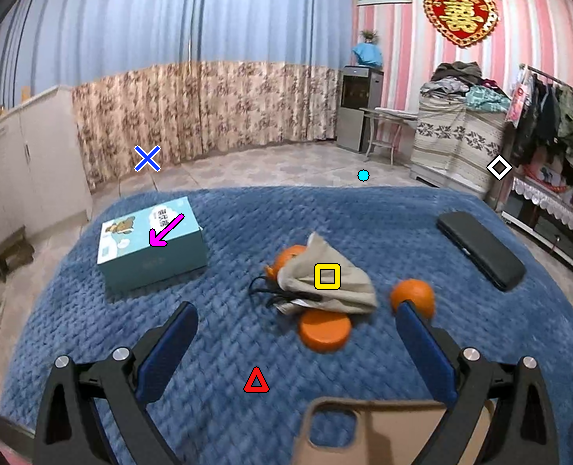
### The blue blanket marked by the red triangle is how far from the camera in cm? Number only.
14.9

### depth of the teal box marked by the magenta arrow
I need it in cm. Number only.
19.9

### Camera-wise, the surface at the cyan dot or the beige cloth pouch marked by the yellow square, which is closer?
beige cloth pouch marked by the yellow square

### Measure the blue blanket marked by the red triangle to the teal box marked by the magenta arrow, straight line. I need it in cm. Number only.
14.7

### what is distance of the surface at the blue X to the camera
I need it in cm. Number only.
187.5

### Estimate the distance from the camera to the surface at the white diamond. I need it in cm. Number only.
141.3

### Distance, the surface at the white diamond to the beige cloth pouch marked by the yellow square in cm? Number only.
222.4

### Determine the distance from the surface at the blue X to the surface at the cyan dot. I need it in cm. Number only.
192.7

